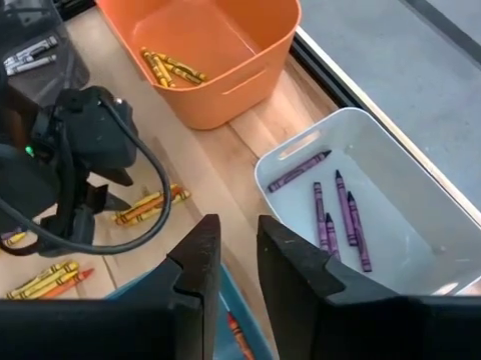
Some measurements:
What is the separation between the fingertips and the white bin at (376, 200) in m? A rough figure will do. 0.32
